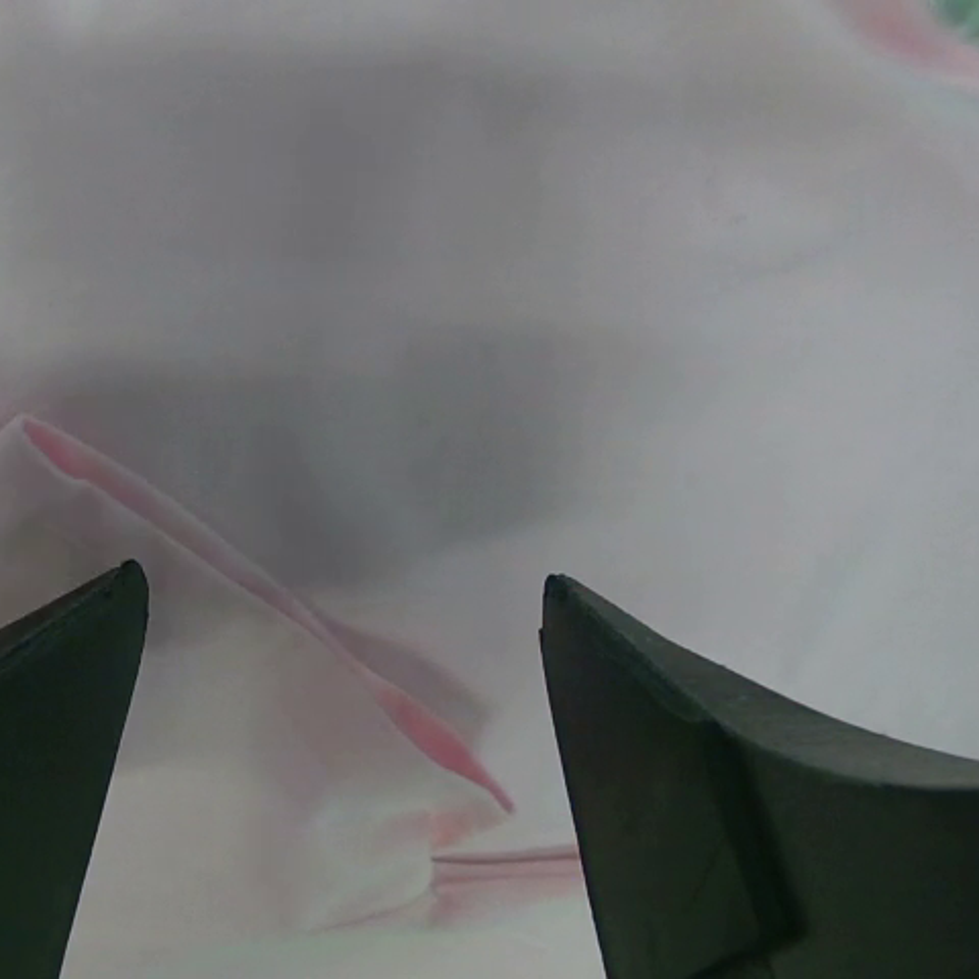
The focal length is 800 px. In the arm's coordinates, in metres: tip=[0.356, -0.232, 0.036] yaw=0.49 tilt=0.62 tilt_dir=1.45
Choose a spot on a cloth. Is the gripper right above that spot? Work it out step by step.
Cloth: pixel (464, 300)
Going straight down, the gripper lands at: (303, 538)
Offset right in the image ≈ 0.034 m
Offset up in the image ≈ 0.049 m
Image right, in the arm's axes = (cos(yaw), sin(yaw)) = (cos(0.49), sin(0.49)) = (0.882, 0.471)
Image up, in the arm's axes = (-sin(yaw), cos(yaw)) = (-0.471, 0.882)
Move = offset right · image right + offset up · image up = 0.034 · (0.882, 0.471) + 0.049 · (-0.471, 0.882) = (0.007, 0.059) m
Target = tip + move = (0.356, -0.232) + (0.007, 0.059) = (0.363, -0.173) m
Length of the move = √(0.007² + 0.059²) = 0.059 m
Lined up (within 0.02 m)? 0.059 ≥ 0.02, so no
